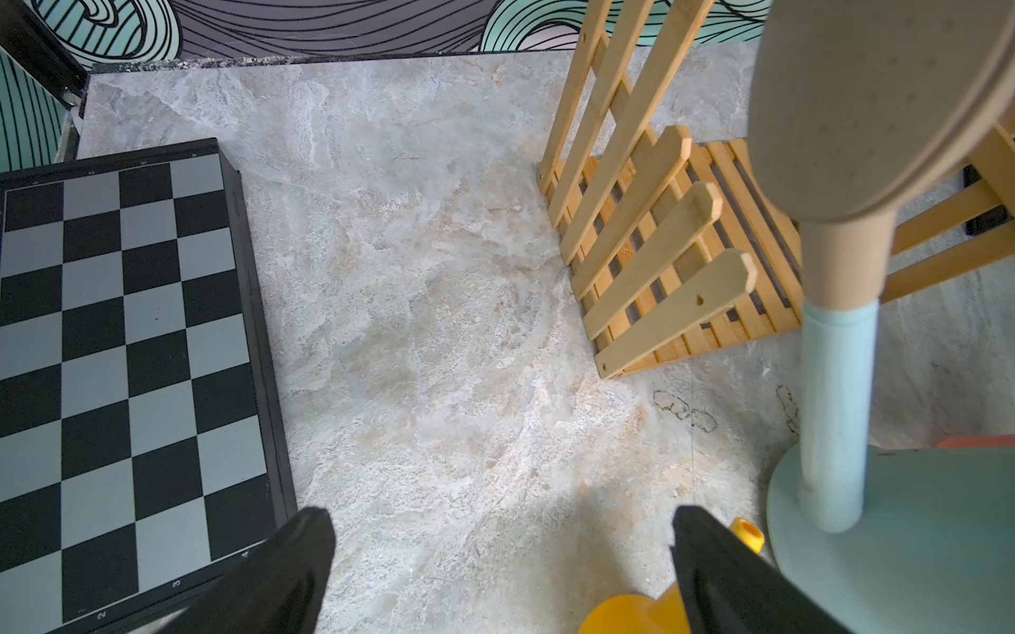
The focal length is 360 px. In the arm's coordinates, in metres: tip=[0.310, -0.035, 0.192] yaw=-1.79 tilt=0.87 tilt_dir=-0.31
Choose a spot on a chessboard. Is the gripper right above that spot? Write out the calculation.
Chessboard: pixel (146, 478)
Where the gripper would land: (476, 497)
Offset right in the picture ~ -0.202 m
Offset up in the picture ~ 0.012 m
Picture right, in the arm's axes = (cos(yaw), sin(yaw)) = (cos(-1.79), sin(-1.79)) = (-0.217, -0.976)
Picture up, in the arm's axes = (-sin(yaw), cos(yaw)) = (0.976, -0.217)
Move = offset right * picture right + offset up * picture up = -0.202 * (-0.217, -0.976) + 0.012 * (0.976, -0.217) = (0.056, 0.195) m
New position = tip + move = (0.310, -0.035) + (0.056, 0.195) = (0.366, 0.160) m
Distance to move = sqrt(0.056**2 + 0.195**2) = 0.203 m
Lined up (within 0.02 m)? 0.203 >= 0.02, so no
